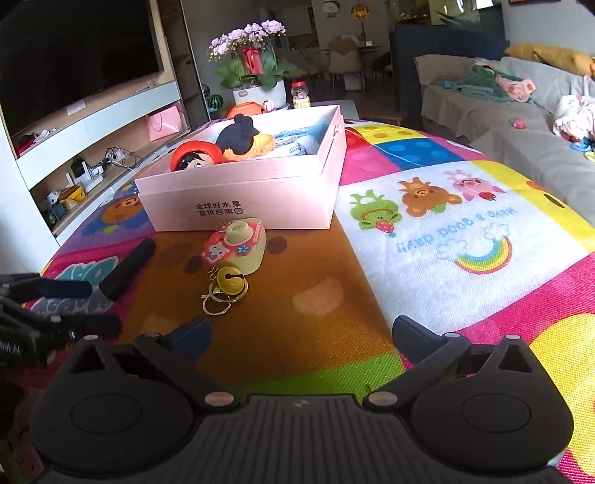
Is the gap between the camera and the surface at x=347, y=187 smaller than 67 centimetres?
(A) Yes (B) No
A
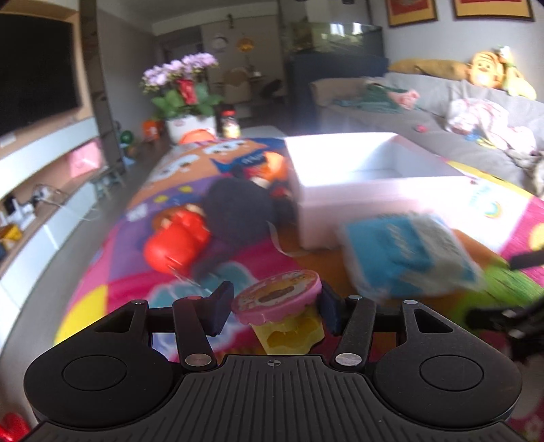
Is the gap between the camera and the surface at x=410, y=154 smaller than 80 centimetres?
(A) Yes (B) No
A
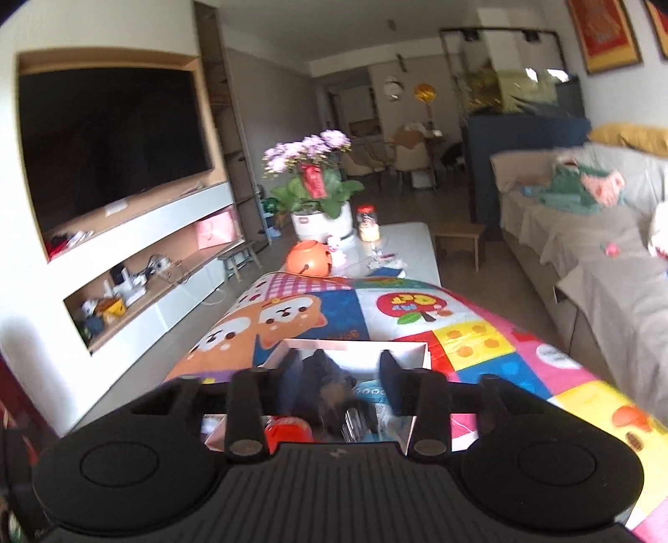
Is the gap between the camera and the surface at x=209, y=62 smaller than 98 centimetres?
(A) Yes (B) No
B
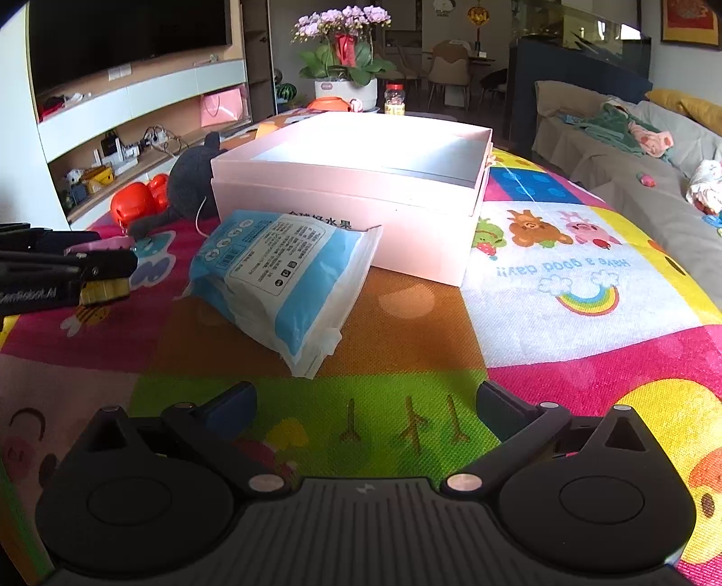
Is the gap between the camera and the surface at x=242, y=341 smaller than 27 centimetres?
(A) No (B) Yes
B
